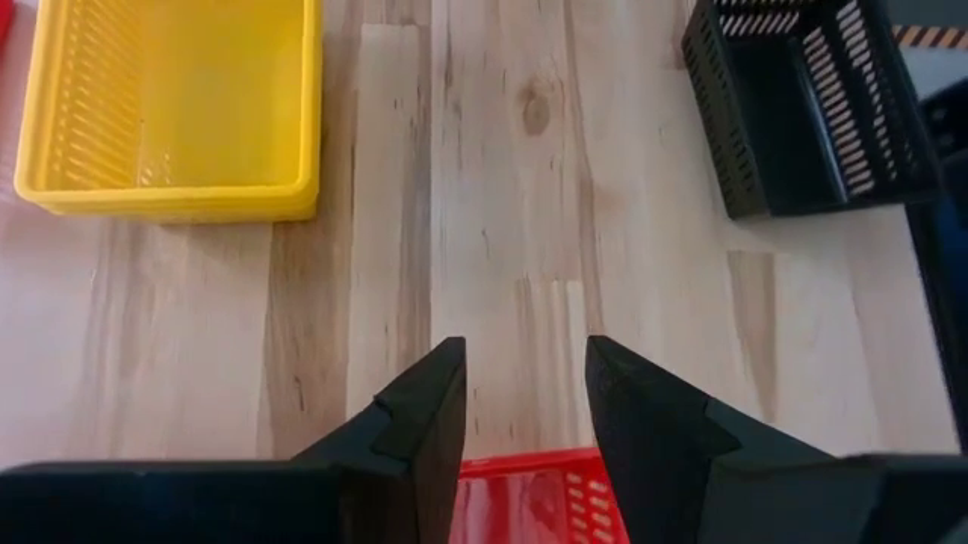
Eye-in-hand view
The answer for where the red basket near (536, 499) is vertically in the image relative to the yellow basket near (170, 136) is down.
As viewed by the camera, the gripper fingers sit, relative to the red basket near (536, 499), on the left.
Left/right direction to push the black basket near (822, 148) to the yellow basket near (170, 136): left.
Along the image's vertical axis, the black basket near (822, 148) is displaced from the red basket near (536, 499) in this direction: up.
